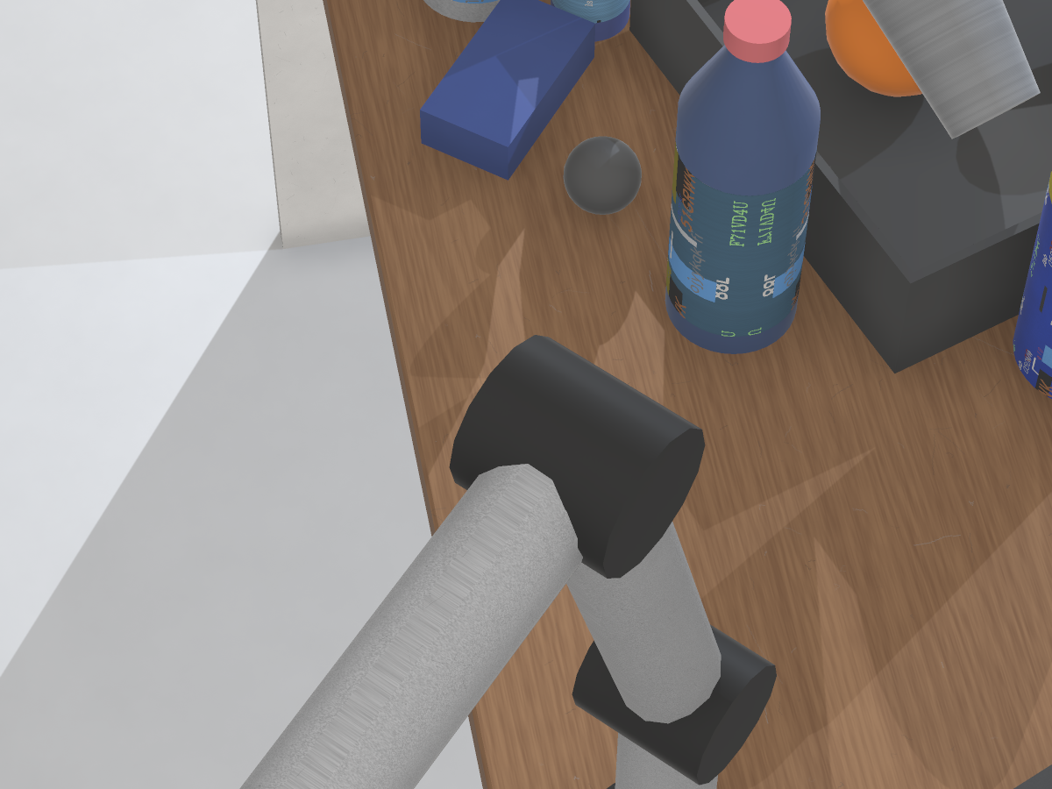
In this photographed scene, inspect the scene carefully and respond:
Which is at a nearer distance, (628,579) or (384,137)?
(628,579)

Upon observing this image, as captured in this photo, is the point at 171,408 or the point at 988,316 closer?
the point at 988,316

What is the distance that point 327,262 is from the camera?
2.574 meters

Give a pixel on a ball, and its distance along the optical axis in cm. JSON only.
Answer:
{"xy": [602, 175], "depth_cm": 154.6}

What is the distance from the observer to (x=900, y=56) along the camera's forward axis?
152.2cm

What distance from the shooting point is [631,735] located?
121.0 cm

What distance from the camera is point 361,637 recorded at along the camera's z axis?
0.945m

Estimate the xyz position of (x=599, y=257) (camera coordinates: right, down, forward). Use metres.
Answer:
(0.037, -0.070, 1.562)

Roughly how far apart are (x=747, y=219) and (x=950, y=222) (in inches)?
6.94

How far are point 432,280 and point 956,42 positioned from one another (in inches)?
11.34

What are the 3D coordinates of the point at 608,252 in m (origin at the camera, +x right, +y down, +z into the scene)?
(0.042, -0.073, 1.564)

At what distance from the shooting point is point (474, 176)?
1591 mm

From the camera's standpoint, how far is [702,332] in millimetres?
1519

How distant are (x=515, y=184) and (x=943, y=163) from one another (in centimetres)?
22.4

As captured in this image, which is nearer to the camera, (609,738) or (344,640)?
(609,738)

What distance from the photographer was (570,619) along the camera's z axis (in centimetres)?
144.0

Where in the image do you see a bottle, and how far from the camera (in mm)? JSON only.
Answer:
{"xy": [742, 187], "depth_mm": 1418}

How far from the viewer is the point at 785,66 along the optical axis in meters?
1.390

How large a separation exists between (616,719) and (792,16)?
1.851ft
